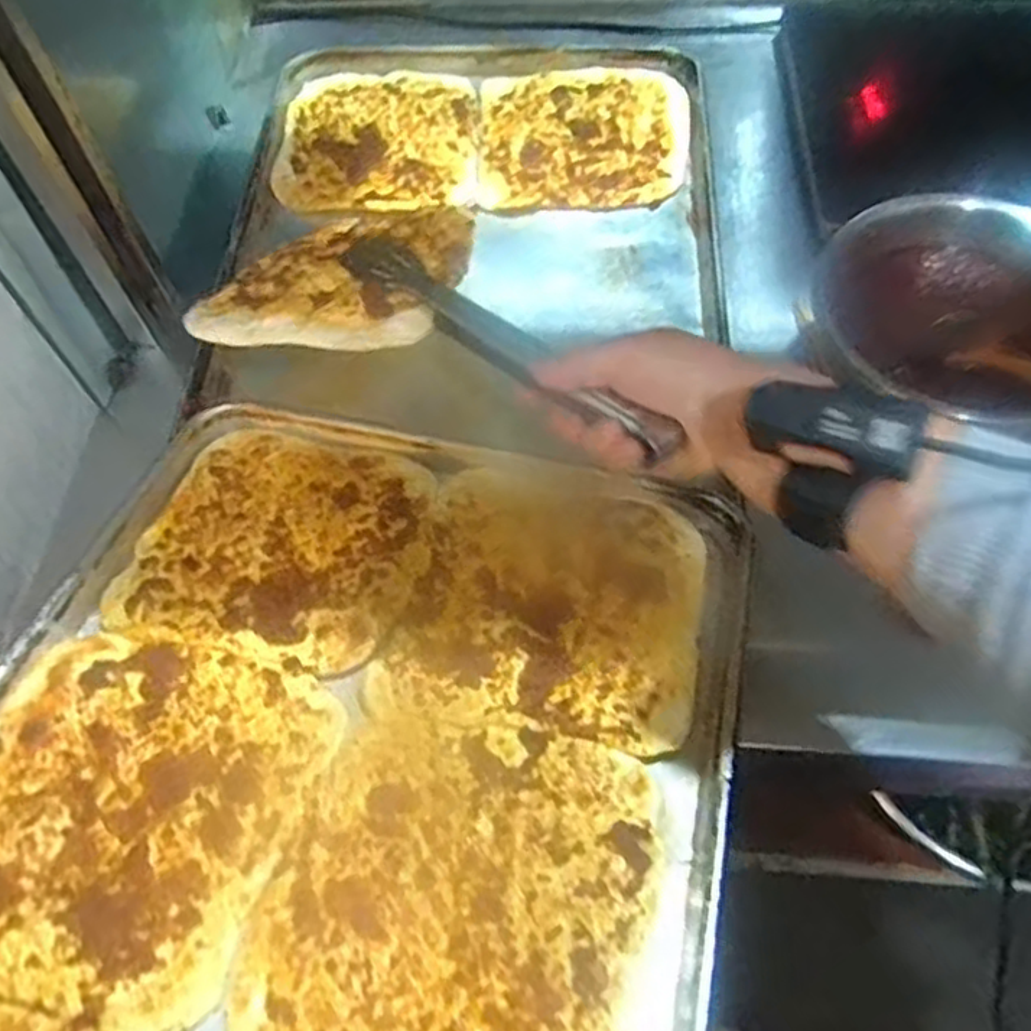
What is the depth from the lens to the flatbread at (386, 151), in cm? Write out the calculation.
Edge pixels: (276, 152), (477, 152)
Actual size across the line of sight ≈ 18.7 cm
Size in the image = 477 - 276 = 201 px
Focal length ≈ 890 px
Distance from the camera = focal length × actual size / size in the image = 890 × 18.7 / 201 = 82.8 cm
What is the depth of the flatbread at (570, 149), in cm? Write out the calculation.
Edge pixels: (479, 140), (689, 140)
Actual size across the line of sight ≈ 19.2 cm
Size in the image = 689 - 479 = 210 px
Distance from the camera = focal length × actual size / size in the image = 890 × 19.2 / 210 = 81.4 cm
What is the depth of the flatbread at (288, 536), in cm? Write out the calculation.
Edge pixels: (158, 513), (425, 574)
Actual size across the line of sight ≈ 18.1 cm
Size in the image = √((425 - 158)² + (574 - 513)²) = 274 px
Distance from the camera = focal length × actual size / size in the image = 890 × 18.1 / 274 = 58.8 cm
